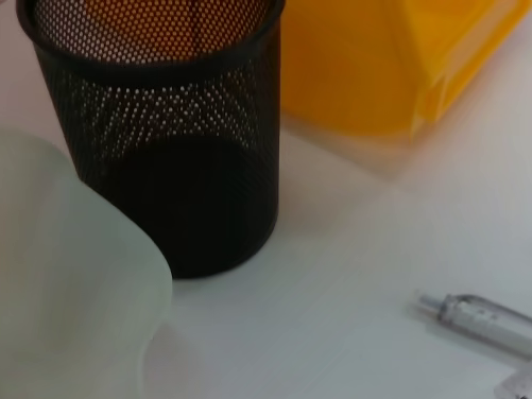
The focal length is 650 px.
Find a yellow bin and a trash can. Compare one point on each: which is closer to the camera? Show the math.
Yellow bin: pixel (373, 66), depth ~ 25.9 cm
Trash can: pixel (164, 87), depth ~ 18.7 cm
Compare the depths: 18.7 < 25.9
Answer: trash can
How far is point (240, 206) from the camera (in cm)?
24.2
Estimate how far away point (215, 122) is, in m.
0.204
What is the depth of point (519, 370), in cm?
23.5
